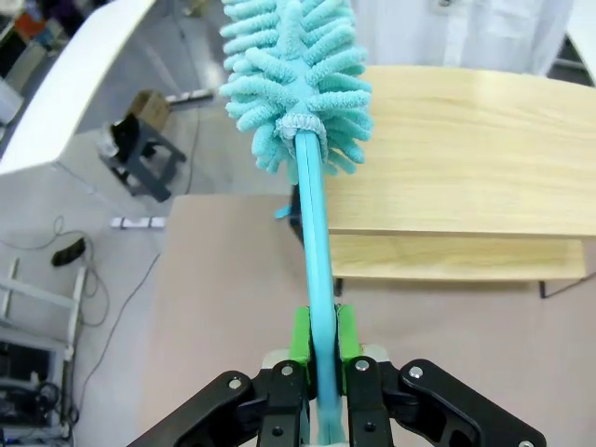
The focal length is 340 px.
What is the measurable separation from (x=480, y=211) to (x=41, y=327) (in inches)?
96.66

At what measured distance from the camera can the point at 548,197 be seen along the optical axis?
0.252 m

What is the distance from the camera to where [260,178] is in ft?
6.041

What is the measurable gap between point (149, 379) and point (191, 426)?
66.5cm

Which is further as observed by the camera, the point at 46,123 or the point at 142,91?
the point at 142,91

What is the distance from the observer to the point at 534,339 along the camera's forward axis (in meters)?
0.493

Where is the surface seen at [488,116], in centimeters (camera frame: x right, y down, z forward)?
(19.0, -11.4, 29.5)

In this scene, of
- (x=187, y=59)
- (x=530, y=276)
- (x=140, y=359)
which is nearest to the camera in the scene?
(x=530, y=276)

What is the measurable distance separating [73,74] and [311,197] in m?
1.715

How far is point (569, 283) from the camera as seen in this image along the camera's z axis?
0.509 m

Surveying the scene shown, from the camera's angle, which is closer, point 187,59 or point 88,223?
point 88,223

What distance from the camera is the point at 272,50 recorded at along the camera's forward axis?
12.9 cm

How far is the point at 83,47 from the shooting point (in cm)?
134.1

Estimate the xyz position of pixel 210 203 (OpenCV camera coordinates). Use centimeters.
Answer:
(-20.5, -5.7, 74.0)

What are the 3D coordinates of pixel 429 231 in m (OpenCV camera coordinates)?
(0.107, 0.002, 0.269)

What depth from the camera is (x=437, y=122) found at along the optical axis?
12.00 inches

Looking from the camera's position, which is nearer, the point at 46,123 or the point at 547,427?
the point at 547,427

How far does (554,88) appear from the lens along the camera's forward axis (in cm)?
29.0

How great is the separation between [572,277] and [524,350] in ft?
0.623

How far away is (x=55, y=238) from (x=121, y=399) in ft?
4.229

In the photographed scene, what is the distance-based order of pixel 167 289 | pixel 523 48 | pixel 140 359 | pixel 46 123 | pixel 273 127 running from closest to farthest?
pixel 273 127, pixel 523 48, pixel 167 289, pixel 46 123, pixel 140 359

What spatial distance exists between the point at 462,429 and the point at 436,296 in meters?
0.534

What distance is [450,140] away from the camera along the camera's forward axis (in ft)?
0.968
